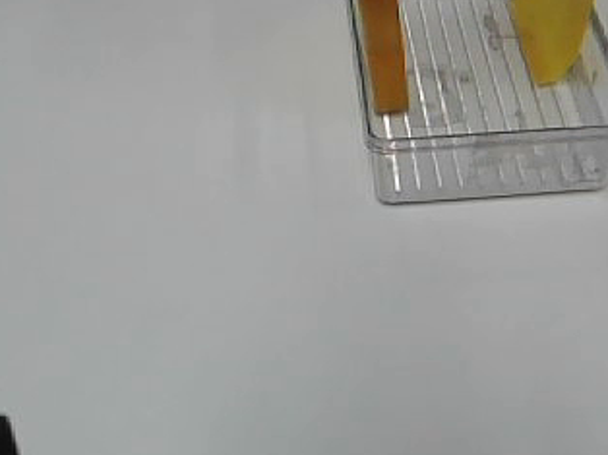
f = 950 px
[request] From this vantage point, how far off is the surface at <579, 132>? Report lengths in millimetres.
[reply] 440 mm.
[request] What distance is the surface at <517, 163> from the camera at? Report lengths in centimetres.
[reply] 46.1 cm.
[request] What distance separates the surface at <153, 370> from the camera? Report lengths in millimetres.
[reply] 418 mm.
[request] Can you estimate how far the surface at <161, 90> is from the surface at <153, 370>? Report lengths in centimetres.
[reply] 18.4 cm.
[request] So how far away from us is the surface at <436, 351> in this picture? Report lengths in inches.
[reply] 16.4 in.
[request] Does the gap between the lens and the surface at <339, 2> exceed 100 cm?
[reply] No.
